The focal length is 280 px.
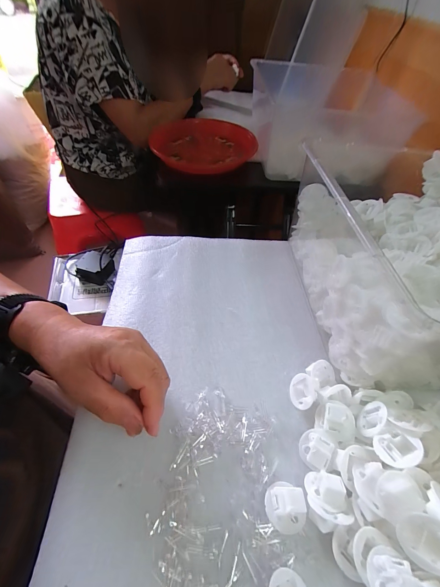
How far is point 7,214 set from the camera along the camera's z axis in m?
1.23

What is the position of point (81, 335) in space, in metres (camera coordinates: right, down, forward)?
(-0.111, 0.033, 0.221)

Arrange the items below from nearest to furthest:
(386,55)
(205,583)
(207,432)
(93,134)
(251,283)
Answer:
(205,583) → (207,432) → (251,283) → (386,55) → (93,134)

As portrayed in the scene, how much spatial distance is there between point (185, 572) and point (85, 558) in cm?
7.0

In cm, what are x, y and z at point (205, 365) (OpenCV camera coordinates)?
(-1.5, 7.7, 29.6)

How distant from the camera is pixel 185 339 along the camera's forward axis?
0.31 metres

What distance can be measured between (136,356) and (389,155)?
0.62 meters

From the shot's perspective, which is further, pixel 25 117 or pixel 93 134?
pixel 25 117

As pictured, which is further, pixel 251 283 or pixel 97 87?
pixel 97 87

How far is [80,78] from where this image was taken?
0.60 m

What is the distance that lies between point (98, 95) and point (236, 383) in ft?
2.30

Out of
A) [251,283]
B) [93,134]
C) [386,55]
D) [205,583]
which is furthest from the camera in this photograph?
[93,134]

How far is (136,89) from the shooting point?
640 mm

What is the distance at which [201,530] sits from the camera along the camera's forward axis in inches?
8.06

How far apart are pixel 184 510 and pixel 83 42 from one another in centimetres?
81.1

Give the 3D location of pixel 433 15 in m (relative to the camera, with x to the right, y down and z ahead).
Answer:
(0.417, -0.545, 0.541)

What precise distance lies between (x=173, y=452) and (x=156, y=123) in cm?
71.6

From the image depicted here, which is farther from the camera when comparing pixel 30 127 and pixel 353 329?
pixel 30 127

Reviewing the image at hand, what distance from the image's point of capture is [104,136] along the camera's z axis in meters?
0.74

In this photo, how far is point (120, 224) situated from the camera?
0.88 m

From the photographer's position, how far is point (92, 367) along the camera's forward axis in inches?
8.17

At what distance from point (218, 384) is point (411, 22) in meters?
0.80

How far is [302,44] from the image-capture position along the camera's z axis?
629 millimetres
